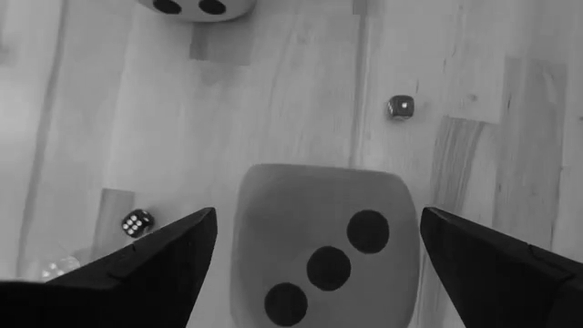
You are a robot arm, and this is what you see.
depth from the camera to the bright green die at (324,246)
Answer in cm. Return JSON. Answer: {"value_cm": 11.4}
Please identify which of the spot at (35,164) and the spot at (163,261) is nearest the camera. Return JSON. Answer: {"value": "spot at (163,261)"}
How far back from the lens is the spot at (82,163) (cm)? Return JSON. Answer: {"value_cm": 19.8}
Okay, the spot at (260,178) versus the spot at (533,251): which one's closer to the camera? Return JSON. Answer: {"value": "spot at (533,251)"}
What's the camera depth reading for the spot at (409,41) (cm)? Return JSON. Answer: {"value_cm": 20.4}
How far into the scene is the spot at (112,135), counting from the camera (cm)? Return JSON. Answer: {"value_cm": 19.9}
